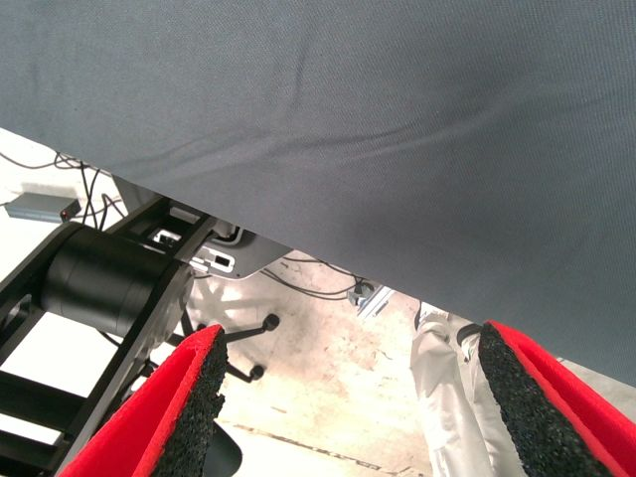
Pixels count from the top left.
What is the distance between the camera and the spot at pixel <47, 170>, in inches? 51.5 in
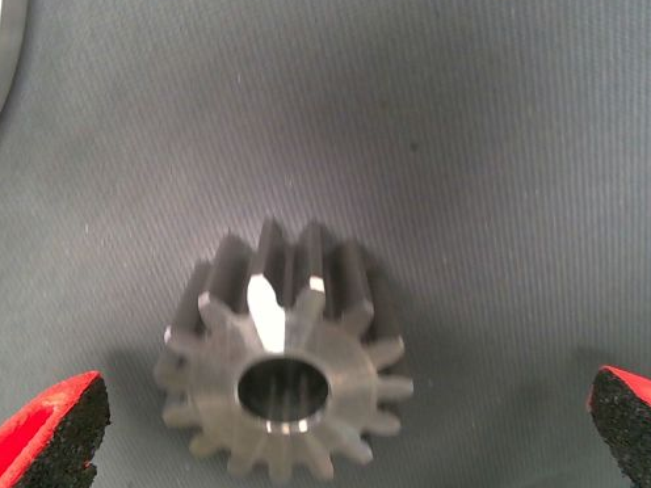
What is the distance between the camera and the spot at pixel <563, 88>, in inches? 3.6 in
